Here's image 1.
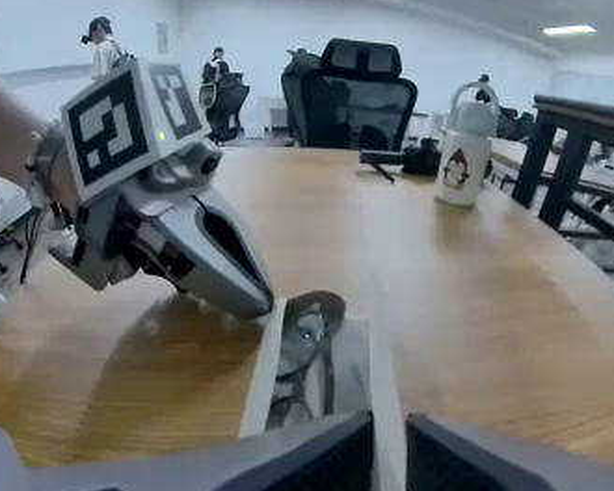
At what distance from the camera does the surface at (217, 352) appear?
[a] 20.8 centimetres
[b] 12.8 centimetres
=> a
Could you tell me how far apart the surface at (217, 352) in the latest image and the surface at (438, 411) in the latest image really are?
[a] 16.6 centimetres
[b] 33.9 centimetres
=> a
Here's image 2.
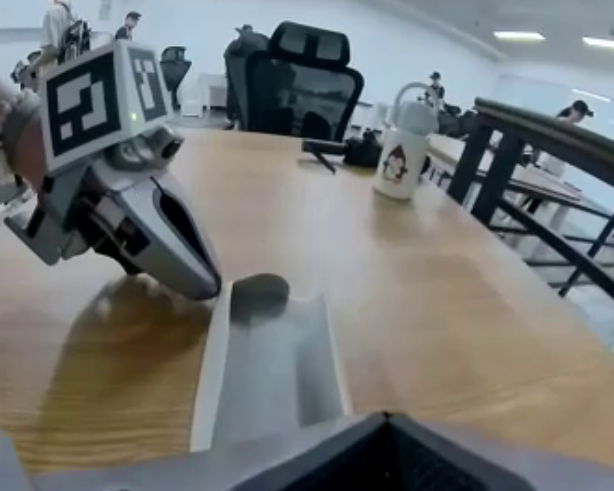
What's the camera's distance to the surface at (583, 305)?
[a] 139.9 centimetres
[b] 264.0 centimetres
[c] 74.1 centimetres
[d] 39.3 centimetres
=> a
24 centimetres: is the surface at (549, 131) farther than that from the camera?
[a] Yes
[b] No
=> a
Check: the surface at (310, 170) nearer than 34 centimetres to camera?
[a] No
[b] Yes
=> a
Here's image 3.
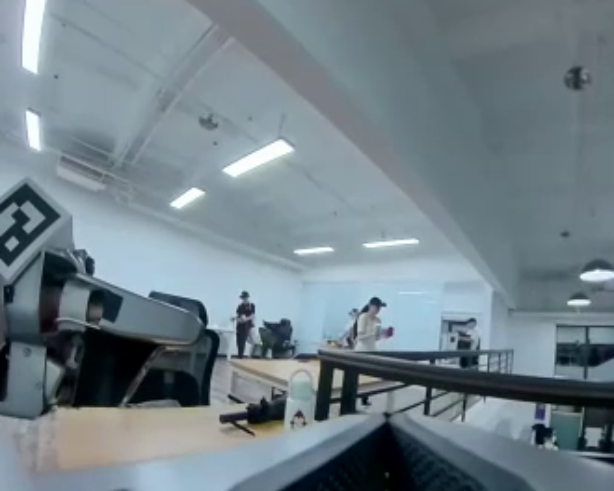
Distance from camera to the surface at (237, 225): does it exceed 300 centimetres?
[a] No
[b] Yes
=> b
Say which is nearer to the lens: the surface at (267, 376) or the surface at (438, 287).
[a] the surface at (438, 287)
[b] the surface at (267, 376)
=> b
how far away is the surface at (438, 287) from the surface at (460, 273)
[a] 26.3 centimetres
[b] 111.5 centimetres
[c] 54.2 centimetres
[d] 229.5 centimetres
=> c
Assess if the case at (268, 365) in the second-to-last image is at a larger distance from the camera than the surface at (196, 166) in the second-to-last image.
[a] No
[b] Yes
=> a
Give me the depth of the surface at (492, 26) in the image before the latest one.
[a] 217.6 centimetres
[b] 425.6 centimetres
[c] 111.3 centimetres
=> b
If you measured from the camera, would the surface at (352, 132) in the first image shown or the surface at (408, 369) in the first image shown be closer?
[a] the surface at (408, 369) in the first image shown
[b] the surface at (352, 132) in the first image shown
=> a
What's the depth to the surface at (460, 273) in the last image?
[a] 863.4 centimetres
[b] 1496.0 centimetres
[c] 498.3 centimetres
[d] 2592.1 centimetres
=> c
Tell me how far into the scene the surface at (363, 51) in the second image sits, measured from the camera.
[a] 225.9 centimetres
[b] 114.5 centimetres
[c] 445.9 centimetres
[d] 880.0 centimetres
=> c
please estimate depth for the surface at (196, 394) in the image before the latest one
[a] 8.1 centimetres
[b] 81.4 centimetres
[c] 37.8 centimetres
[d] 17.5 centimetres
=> d
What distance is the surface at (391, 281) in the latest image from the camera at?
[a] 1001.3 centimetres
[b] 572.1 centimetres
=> b
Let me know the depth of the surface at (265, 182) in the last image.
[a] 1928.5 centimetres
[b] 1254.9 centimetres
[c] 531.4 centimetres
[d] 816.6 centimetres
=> c
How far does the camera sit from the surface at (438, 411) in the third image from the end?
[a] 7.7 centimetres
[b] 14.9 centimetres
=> b
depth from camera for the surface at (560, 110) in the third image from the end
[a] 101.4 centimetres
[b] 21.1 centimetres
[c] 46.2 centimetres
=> c
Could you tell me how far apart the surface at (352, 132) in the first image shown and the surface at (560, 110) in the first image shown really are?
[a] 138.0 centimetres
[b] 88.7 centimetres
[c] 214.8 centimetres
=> b
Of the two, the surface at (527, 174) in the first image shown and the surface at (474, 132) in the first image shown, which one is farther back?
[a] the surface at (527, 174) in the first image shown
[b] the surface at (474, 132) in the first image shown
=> a
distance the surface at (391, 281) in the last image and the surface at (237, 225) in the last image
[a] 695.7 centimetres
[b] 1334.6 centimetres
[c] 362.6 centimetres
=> c
